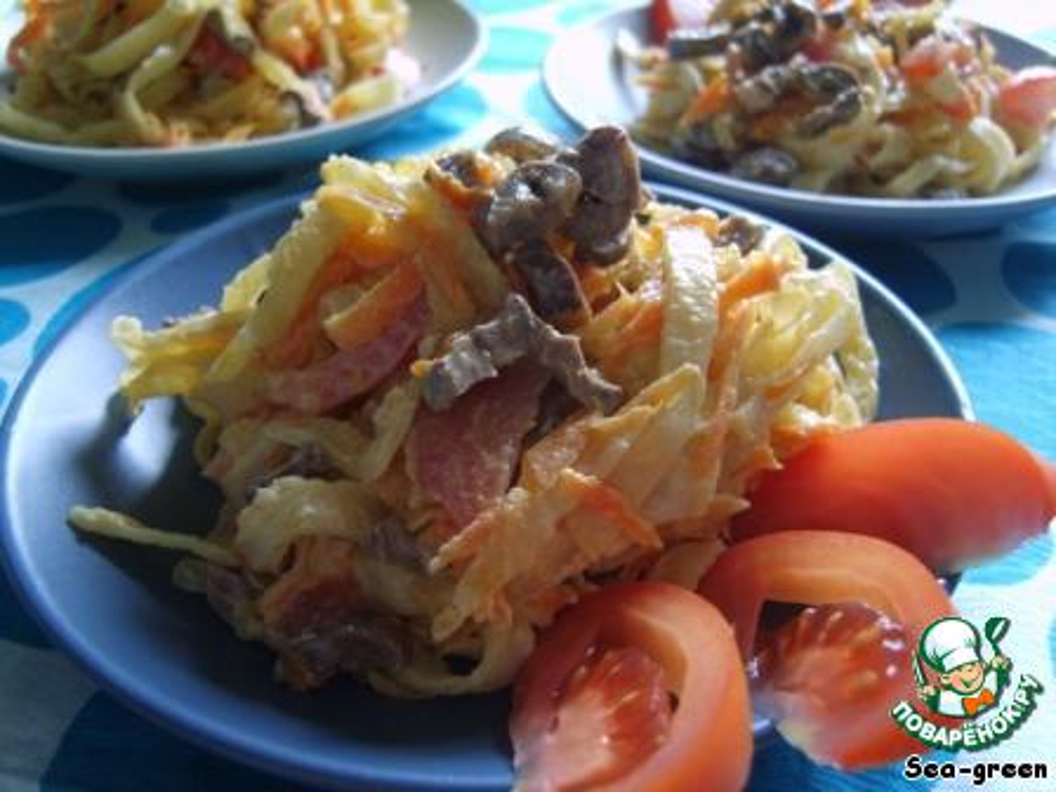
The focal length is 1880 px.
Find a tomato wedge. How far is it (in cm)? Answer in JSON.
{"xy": [821, 588], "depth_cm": 38.6}
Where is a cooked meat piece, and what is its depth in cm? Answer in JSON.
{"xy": [510, 350], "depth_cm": 40.3}
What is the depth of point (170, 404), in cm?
47.0
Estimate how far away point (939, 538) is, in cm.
40.0
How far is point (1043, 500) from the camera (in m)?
0.40
